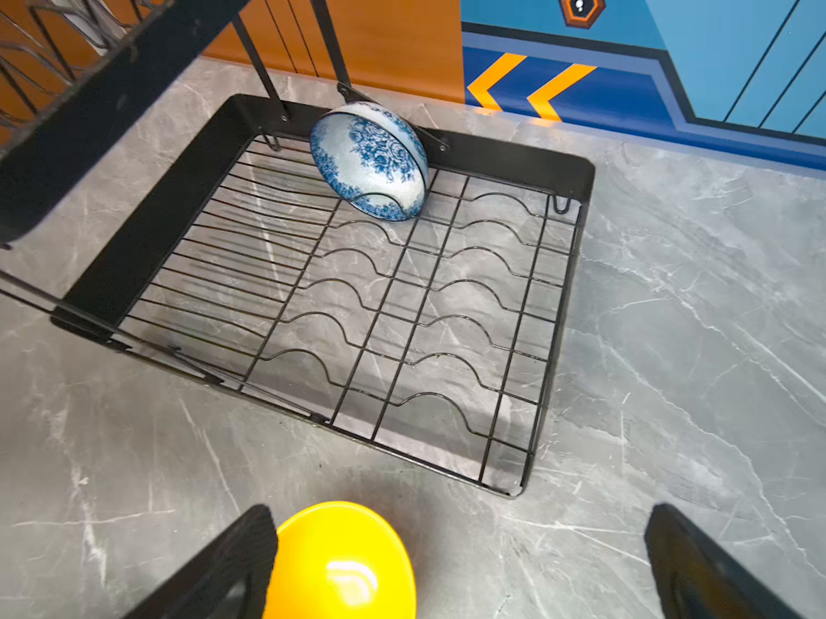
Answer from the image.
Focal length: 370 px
(1) Would the hand remain short of the dish rack @ (145, 231) following a 15 cm forward move along its axis?
Solution: yep
(2) Is the dish rack @ (145, 231) left or right of the gripper, and by how much, in cm?
Solution: 30.9 cm to the left
